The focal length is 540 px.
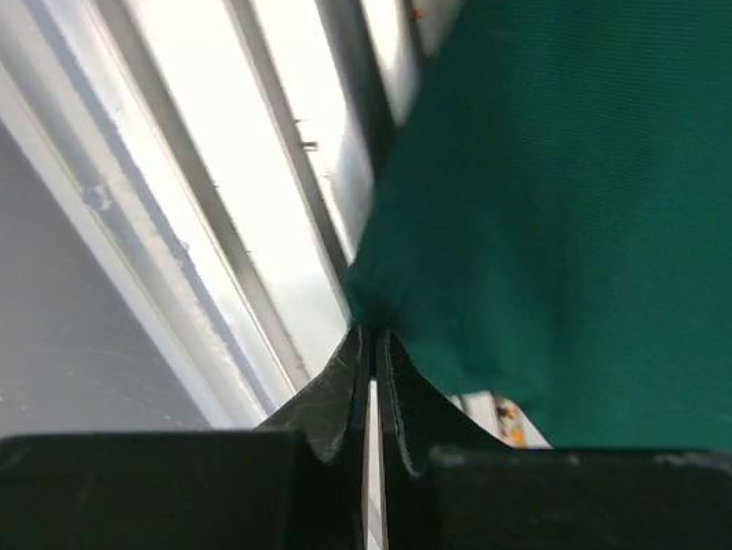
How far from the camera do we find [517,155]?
0.117 meters

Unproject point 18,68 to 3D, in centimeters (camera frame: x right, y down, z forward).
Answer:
(-8.2, -4.9, 12.9)

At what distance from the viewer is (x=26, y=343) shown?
19.9 centimetres

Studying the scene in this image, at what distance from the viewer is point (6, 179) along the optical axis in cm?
15.1

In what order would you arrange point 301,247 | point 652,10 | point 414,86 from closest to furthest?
1. point 652,10
2. point 414,86
3. point 301,247

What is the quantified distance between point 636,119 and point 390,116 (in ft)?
0.165

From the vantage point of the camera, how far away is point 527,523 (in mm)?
30

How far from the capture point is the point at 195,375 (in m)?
0.188

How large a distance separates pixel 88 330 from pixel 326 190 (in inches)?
4.23

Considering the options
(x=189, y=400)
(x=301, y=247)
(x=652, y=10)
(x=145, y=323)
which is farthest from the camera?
(x=189, y=400)

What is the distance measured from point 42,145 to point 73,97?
0.019 m

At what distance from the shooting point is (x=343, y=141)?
124mm

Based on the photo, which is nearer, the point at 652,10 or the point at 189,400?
the point at 652,10

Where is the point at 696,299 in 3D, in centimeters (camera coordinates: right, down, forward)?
(7.9, 0.6, 12.6)

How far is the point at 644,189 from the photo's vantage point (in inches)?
4.43

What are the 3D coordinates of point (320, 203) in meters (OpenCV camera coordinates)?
(-0.011, -0.018, 0.135)

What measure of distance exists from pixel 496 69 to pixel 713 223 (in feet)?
0.189

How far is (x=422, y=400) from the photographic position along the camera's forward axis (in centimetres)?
9.4

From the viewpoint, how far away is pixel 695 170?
0.108 meters

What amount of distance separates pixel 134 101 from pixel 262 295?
61 millimetres

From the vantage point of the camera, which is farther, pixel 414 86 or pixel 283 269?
pixel 283 269

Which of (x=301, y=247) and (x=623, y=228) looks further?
(x=301, y=247)
